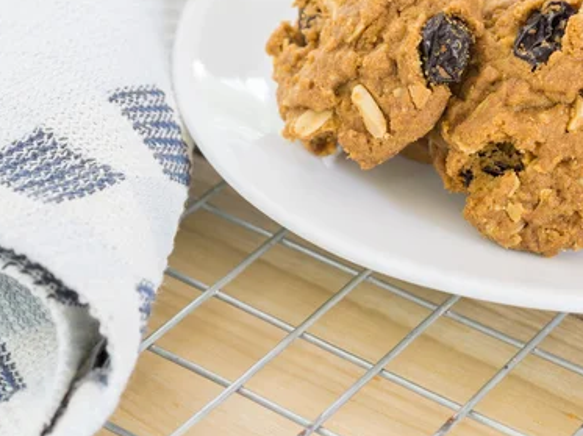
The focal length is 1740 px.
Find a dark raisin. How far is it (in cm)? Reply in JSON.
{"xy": [446, 49], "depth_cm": 35.5}
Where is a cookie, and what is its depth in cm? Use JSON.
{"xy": [571, 116], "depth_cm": 35.3}
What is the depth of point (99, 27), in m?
0.402
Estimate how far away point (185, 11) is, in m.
0.426
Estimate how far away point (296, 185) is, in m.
0.382
